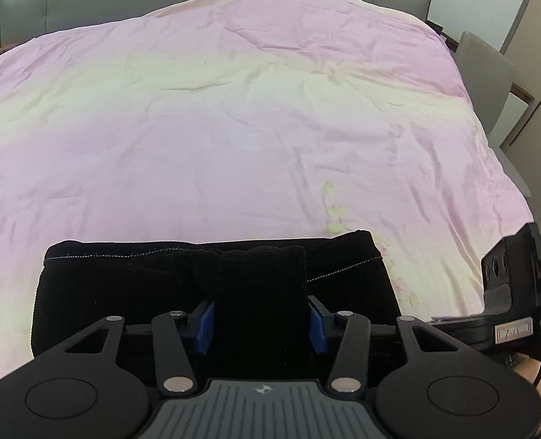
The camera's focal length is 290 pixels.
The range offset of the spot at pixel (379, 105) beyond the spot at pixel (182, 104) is 118mm.
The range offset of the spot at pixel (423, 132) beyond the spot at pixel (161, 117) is 116mm.
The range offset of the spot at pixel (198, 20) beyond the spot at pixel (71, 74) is 189mm.
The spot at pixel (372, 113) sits 528mm from the camera.
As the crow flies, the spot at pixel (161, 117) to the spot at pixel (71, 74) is 322mm.
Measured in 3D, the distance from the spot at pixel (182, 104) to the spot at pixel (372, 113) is 373mm.
